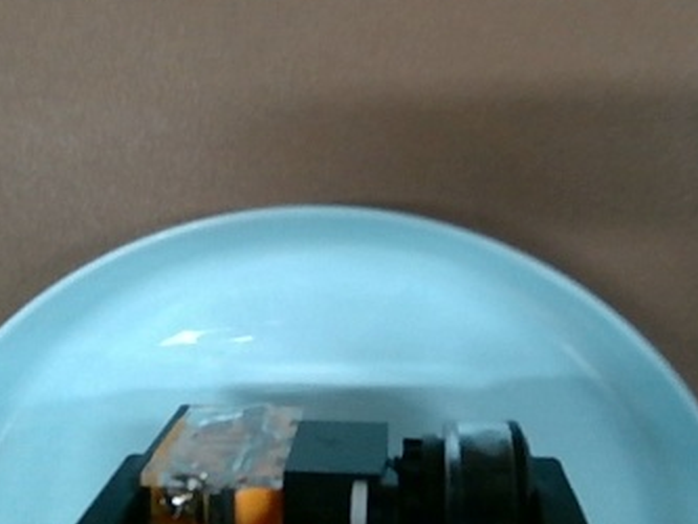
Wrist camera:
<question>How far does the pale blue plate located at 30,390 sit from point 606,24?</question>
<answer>approx 5.7 inches</answer>
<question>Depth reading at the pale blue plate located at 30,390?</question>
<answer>Its depth is about 6.9 inches.</answer>
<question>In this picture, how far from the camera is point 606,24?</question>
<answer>Roughly 6.7 inches.</answer>
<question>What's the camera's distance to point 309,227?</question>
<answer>I'd estimate 6.4 inches.</answer>
